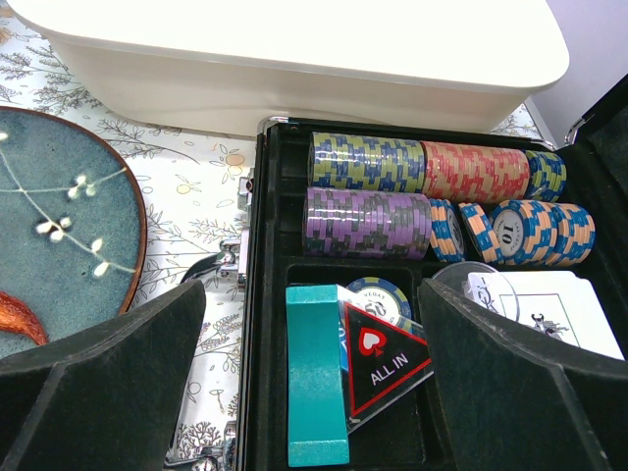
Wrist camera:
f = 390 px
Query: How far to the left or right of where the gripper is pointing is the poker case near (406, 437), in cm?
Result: Right by 4.5 centimetres.
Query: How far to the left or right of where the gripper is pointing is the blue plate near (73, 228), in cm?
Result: Left by 13.2 centimetres.
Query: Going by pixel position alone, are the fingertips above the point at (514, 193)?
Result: No.
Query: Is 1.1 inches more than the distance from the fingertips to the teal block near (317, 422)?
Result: No.
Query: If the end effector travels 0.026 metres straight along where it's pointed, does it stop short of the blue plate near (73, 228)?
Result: Yes.
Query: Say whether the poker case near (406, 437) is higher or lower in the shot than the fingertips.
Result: Lower.
